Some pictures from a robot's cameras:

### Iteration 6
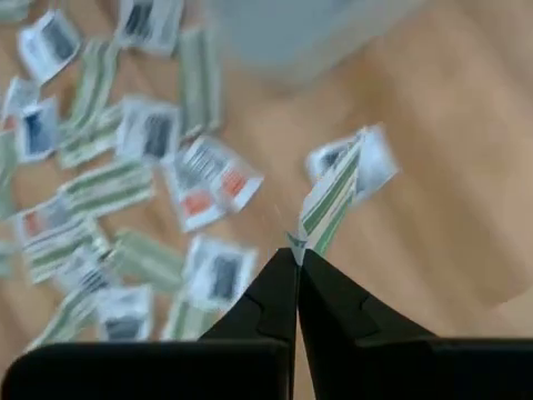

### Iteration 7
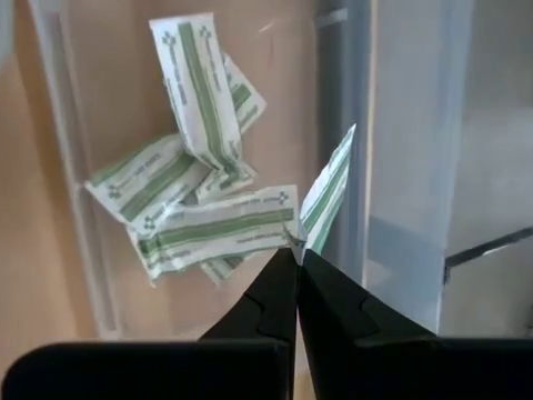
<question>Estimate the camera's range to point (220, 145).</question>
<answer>6.6 in</answer>
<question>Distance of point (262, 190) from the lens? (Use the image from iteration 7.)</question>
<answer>7.2 in</answer>
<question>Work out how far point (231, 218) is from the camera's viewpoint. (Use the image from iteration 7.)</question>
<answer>7.0 in</answer>
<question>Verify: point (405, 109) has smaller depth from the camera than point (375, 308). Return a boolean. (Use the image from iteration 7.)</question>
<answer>false</answer>
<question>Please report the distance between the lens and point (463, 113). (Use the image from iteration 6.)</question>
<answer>9.7 in</answer>
